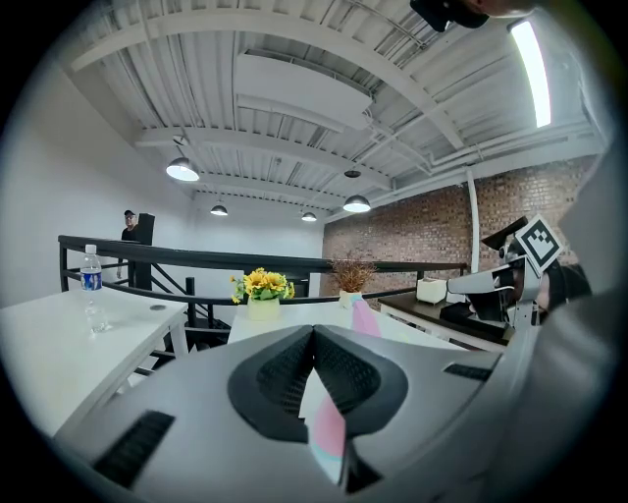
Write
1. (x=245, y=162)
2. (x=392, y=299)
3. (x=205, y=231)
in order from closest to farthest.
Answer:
(x=392, y=299)
(x=245, y=162)
(x=205, y=231)

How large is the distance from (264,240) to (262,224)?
0.64 meters

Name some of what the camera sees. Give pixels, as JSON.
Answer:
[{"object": "bottle", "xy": [365, 318]}]

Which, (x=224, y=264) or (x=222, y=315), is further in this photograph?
(x=222, y=315)

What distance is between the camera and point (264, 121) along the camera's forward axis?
1.97 metres

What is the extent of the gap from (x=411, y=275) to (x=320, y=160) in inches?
123.13

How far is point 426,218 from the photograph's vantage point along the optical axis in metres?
2.83

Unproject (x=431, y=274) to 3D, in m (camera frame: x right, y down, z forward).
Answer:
(2.450, 0.499, 2.611)

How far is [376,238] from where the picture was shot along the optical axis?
4128mm

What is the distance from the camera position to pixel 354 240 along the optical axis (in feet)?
16.39

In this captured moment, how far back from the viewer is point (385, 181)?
3.52m

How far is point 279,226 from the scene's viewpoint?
19.647ft

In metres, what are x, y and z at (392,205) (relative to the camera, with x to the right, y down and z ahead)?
(2.172, -1.241, 3.712)

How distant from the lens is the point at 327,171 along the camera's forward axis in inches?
143.05

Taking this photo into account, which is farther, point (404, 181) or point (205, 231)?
point (205, 231)

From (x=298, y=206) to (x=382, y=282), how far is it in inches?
181.24

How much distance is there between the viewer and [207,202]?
4.71 meters

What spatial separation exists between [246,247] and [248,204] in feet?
5.49
